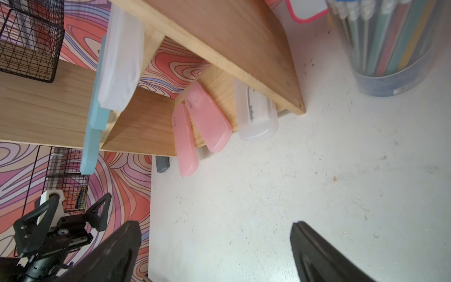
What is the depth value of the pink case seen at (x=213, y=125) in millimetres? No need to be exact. 372
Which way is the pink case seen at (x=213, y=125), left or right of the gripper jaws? left
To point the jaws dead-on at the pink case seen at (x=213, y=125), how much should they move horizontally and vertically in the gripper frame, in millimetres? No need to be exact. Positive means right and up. [-13, -49]
